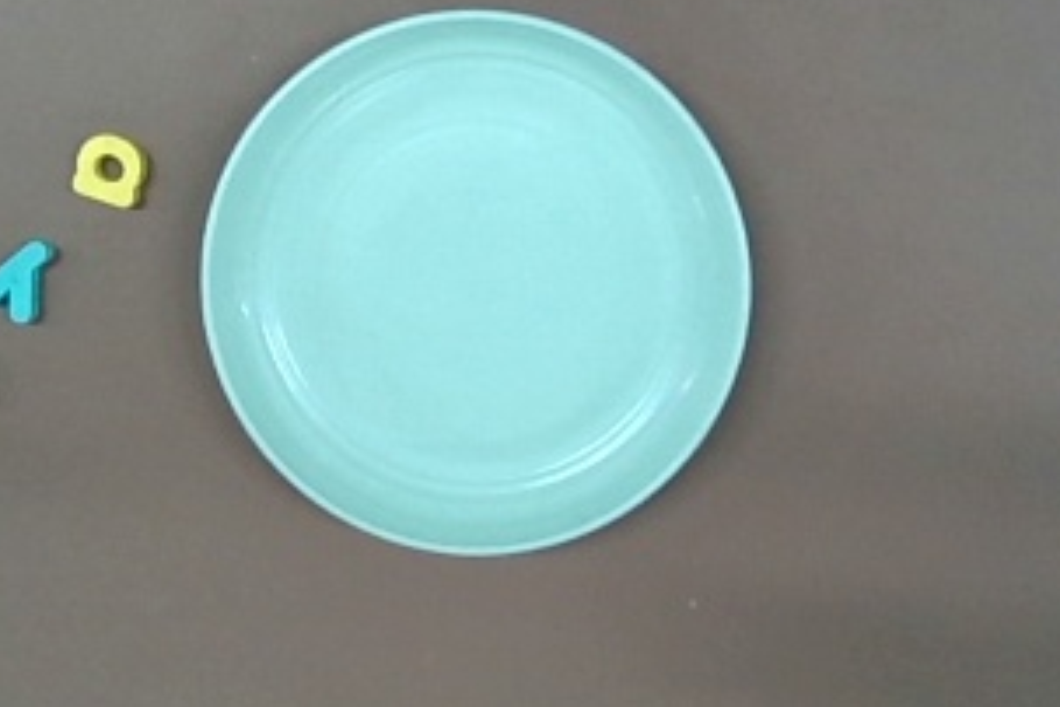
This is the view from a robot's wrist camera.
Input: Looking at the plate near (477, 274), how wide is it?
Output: 19.7 cm.
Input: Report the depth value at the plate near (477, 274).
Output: 50.8 cm.
